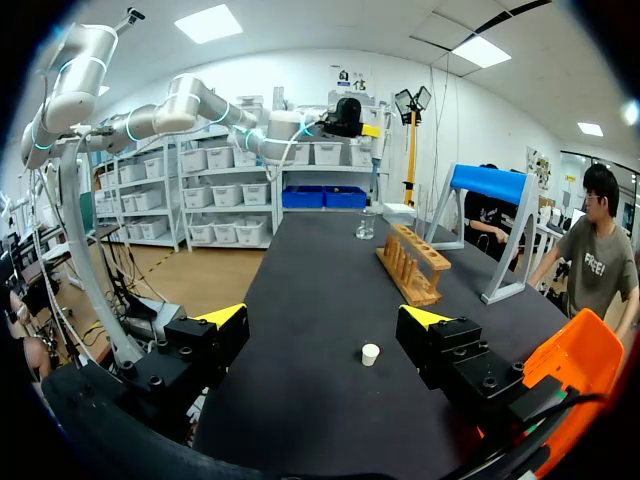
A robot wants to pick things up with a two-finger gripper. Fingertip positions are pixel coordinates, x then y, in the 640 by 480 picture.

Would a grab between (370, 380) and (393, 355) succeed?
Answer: No

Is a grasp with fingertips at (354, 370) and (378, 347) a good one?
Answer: Yes

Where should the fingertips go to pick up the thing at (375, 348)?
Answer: [[352, 356], [383, 362]]

